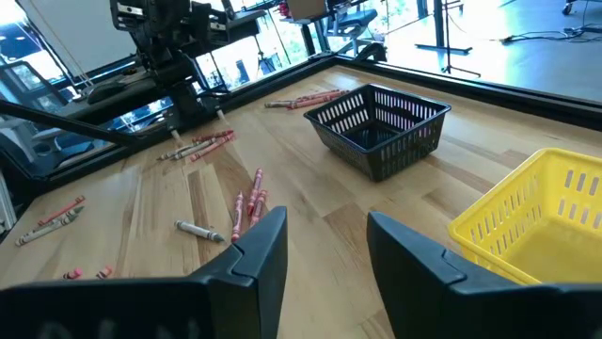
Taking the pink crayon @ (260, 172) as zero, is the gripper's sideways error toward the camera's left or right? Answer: right
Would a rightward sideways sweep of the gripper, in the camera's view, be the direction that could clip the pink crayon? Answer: no
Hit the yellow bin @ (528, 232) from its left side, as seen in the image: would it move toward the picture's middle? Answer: no
